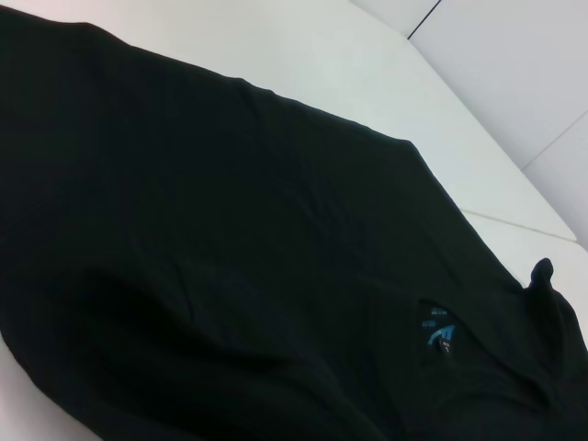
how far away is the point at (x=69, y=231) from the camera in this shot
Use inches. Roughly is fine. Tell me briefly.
The distance between the lens and the point at (x=69, y=231) is 10 inches.

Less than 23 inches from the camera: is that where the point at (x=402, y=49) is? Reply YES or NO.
NO

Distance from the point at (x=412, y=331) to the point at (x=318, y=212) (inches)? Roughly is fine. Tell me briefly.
The straight-line distance between the point at (x=318, y=212) and the point at (x=412, y=331) is 4 inches.

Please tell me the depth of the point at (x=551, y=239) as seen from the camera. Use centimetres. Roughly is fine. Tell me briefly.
In camera coordinates, the point at (x=551, y=239) has a depth of 82 centimetres.

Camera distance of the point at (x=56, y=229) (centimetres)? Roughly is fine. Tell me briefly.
The range from the camera to the point at (x=56, y=229) is 25 centimetres.

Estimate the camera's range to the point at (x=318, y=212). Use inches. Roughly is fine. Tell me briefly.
From the viewpoint of this photo, the point at (x=318, y=212) is 17 inches away.

